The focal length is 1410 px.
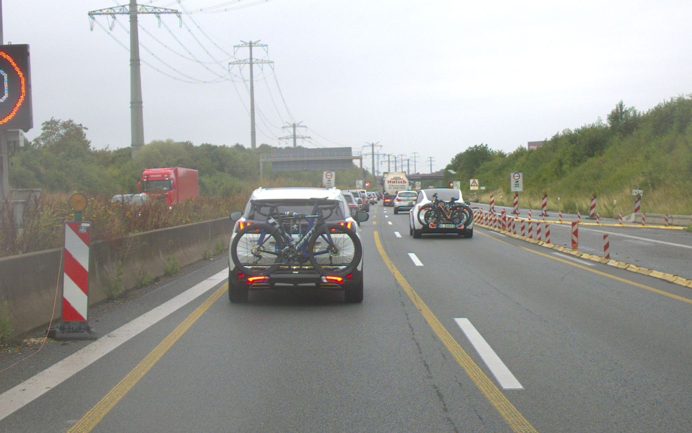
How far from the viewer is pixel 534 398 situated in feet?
34.4

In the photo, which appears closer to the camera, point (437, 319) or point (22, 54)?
point (437, 319)

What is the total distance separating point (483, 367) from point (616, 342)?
8.71 feet

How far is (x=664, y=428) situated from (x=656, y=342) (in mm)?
5174

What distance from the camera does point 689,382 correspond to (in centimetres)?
1133

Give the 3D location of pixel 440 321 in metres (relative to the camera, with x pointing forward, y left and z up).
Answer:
(16.52, -1.10, -1.22)

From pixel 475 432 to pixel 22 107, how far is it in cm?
1121

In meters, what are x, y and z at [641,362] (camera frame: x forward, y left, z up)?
(12.69, -2.65, -1.30)

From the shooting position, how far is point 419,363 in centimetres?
1274

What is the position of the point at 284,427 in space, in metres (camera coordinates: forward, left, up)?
(9.12, 0.40, -1.35)

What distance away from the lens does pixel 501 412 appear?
9820 millimetres

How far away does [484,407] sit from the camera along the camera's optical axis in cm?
1010

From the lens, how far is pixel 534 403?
34.0 ft

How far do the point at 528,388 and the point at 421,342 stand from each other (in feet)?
10.8

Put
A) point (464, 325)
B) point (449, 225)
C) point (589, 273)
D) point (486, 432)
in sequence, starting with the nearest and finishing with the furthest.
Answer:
point (486, 432) < point (464, 325) < point (589, 273) < point (449, 225)

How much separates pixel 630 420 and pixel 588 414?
0.32 metres

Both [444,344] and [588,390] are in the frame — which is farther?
[444,344]

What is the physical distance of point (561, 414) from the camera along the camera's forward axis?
9.72 metres

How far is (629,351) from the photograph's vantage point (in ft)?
44.4

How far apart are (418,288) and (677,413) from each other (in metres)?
12.2

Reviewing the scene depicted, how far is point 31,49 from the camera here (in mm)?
18471

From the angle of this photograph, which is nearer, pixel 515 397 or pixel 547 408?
pixel 547 408

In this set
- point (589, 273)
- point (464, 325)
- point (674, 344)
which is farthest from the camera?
point (589, 273)
